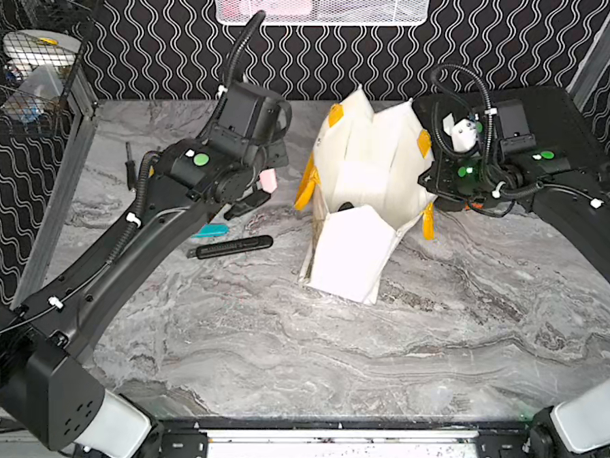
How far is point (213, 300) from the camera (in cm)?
92.5
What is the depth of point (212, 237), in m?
0.998
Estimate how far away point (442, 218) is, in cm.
103.2
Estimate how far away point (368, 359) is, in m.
0.860
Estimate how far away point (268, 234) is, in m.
1.004
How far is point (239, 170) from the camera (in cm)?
55.5
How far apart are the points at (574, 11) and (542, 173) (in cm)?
64.8
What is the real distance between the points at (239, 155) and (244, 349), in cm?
44.6
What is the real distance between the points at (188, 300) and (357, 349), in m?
0.314
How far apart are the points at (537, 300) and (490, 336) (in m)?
0.120
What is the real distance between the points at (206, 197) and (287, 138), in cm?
65.9
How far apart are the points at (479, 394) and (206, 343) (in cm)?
46.1
